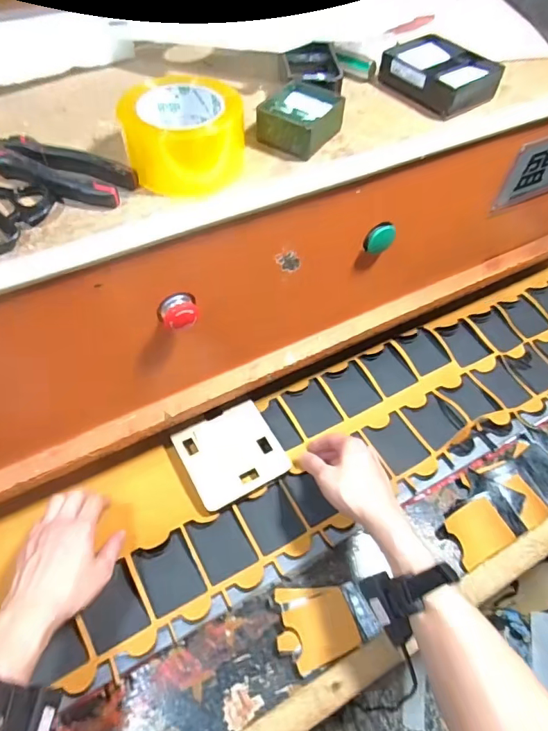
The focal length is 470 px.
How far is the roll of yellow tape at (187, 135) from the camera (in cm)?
45.6
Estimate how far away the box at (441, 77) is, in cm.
55.0
